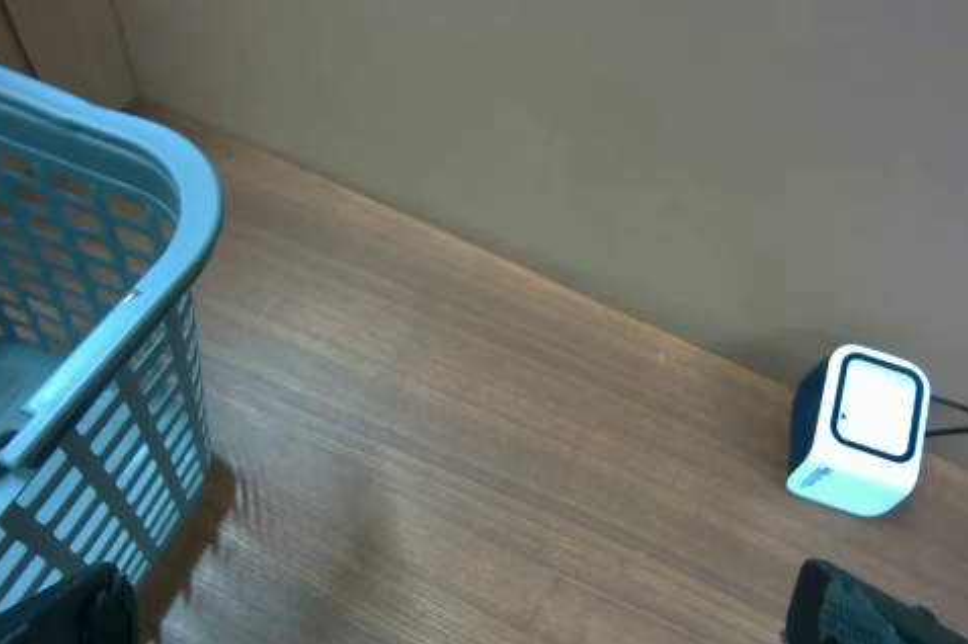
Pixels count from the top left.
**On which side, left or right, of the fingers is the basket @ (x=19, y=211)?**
left

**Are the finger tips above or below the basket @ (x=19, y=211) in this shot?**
below

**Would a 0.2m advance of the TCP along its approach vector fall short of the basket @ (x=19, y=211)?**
yes

